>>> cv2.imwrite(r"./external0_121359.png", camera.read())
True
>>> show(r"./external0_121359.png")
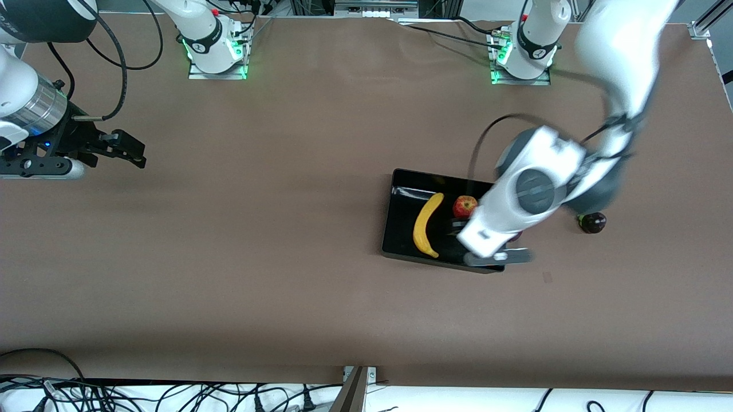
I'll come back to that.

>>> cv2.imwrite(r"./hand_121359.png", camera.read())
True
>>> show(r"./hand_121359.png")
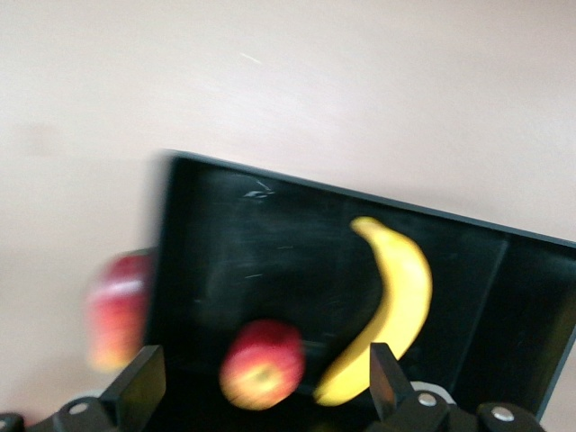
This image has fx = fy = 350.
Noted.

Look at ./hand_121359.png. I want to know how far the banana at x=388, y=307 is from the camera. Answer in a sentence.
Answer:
The camera sees the banana at x=388, y=307 at a depth of 33.6 centimetres.
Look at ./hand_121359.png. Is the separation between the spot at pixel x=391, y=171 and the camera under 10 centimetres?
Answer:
no
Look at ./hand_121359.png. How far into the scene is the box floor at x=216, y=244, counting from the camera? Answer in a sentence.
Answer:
The box floor at x=216, y=244 is at a depth of 35.1 centimetres.
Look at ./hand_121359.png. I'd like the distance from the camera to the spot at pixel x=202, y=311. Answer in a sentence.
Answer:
The spot at pixel x=202, y=311 lies at roughly 36.8 centimetres from the camera.
